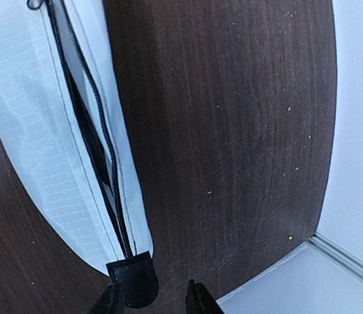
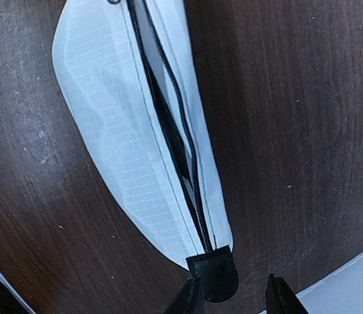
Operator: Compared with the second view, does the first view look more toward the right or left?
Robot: right
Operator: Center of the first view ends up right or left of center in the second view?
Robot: right
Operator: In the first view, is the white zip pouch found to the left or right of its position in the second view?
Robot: left
